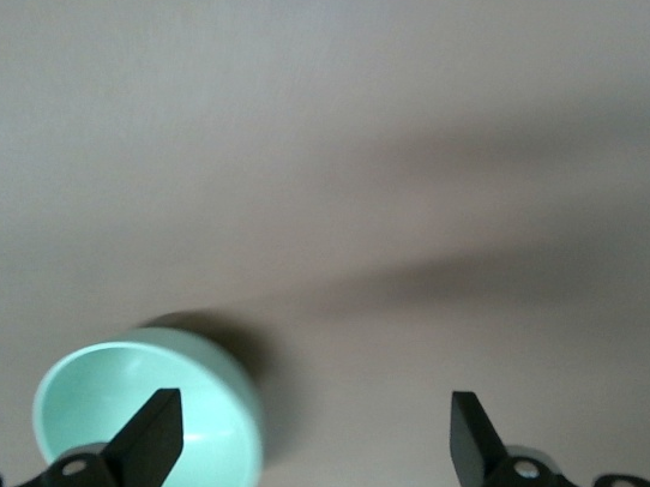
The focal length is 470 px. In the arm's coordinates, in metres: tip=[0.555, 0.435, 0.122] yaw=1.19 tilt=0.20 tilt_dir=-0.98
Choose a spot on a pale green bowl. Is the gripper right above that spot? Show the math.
Pale green bowl: at (94, 390)
Spot straight below the gripper: (355, 275)
Offset right in the image ~ -0.158 m
Offset up in the image ~ -0.068 m
Image right, in the arm's axes = (cos(yaw), sin(yaw)) = (cos(1.19), sin(1.19)) = (0.372, 0.928)
Image up, in the arm's axes = (-sin(yaw), cos(yaw)) = (-0.928, 0.372)
Move = offset right * image right + offset up * image up = -0.158 * (0.372, 0.928) + (-0.068) * (-0.928, 0.372) = (0.004, -0.172) m
Target = tip + move = (0.555, 0.435) + (0.004, -0.172) = (0.559, 0.263) m
Length of the move = sqrt(0.004**2 + (-0.172)**2) = 0.172 m
Lined up (within 0.02 m)? 0.172 >= 0.02, so no
